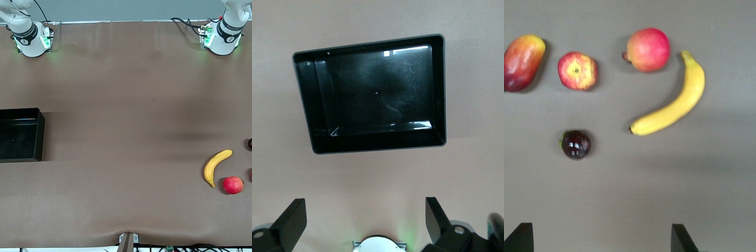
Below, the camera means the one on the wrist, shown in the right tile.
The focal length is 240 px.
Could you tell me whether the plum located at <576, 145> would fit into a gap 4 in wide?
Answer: yes
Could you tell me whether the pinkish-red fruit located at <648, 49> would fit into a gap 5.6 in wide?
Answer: yes
